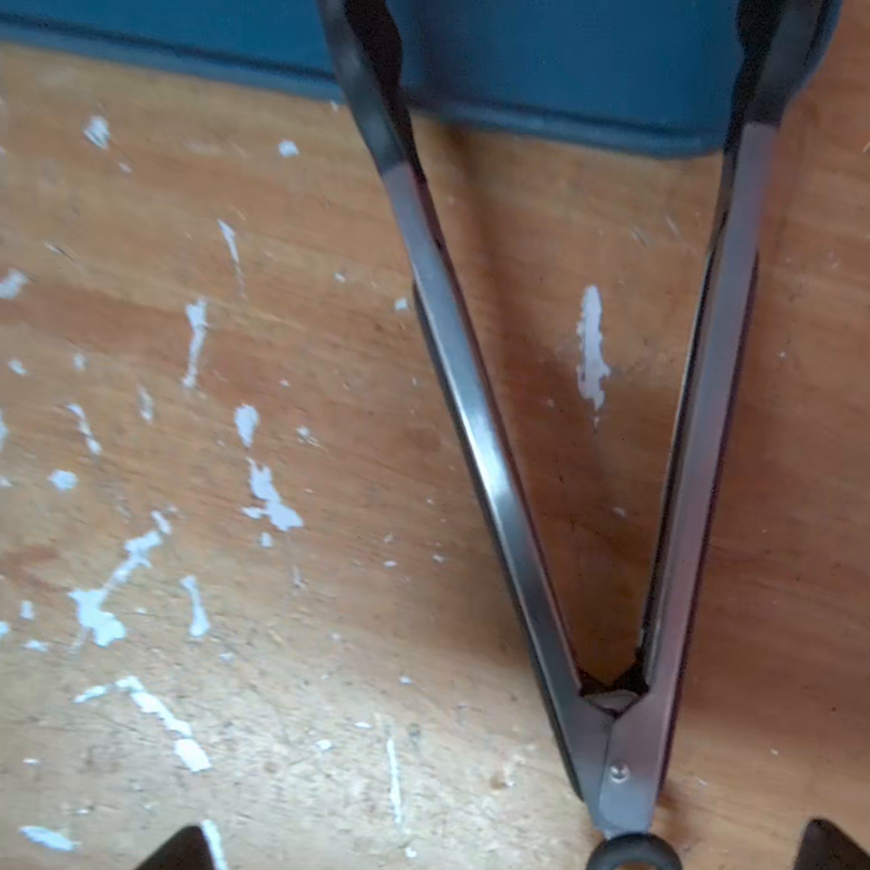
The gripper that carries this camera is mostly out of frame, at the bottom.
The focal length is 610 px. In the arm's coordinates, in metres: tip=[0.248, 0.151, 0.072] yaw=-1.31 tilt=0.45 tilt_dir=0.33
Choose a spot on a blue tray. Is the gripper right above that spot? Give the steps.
Blue tray: pixel (595, 66)
Where the gripper would land: (519, 717)
Error right in the image ≈ 0.018 m
Error up in the image ≈ 0.153 m
Image right, in the arm's axes = (cos(yaw), sin(yaw)) = (cos(-1.31), sin(-1.31)) = (0.258, -0.966)
Image up, in the arm's axes = (-sin(yaw), cos(yaw)) = (0.966, 0.258)
Move = error right * image right + error up * image up = 0.018 * (0.258, -0.966) + 0.153 * (0.966, 0.258) = (0.152, 0.022) m
New position = tip + move = (0.248, 0.151) + (0.152, 0.022) = (0.400, 0.173) m
Length of the move = sqrt(0.152^2 + 0.022^2) = 0.154 m
Lined up (within 0.02 m)? 0.154 >= 0.02, so no
